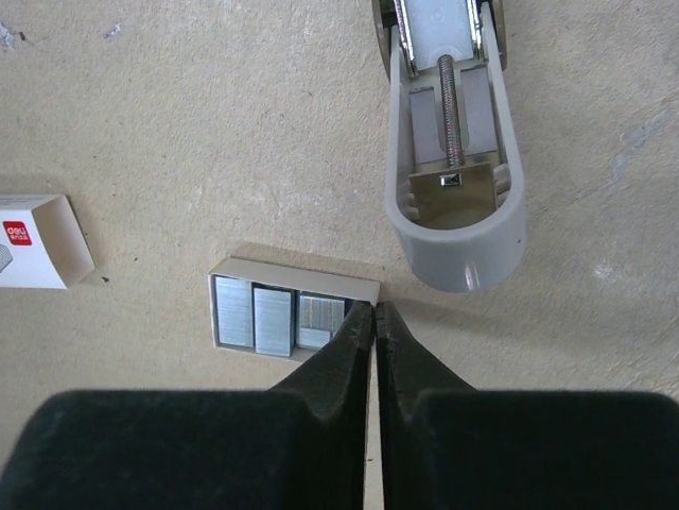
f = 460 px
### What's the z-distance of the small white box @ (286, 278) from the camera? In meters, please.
I'd say 0.155 meters.

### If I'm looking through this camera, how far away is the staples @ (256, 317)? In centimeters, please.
The staples @ (256, 317) sits about 15.7 centimeters away.

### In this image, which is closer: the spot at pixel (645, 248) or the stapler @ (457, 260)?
It looks like the stapler @ (457, 260) is nearer.

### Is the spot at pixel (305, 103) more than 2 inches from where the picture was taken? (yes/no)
yes

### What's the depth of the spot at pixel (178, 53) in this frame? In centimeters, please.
13.9 centimeters or so.

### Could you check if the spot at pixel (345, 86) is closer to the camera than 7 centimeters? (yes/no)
no

